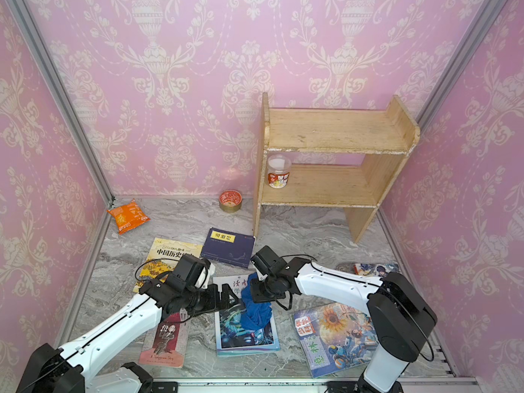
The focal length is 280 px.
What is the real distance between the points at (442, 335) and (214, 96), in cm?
106.8
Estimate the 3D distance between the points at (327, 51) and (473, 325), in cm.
88.7
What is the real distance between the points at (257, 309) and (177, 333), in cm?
25.5
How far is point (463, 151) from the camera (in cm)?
82.9
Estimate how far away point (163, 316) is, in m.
0.578
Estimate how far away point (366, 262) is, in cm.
99.6
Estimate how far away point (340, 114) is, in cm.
87.0
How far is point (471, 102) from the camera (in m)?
0.807
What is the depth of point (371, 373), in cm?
62.2
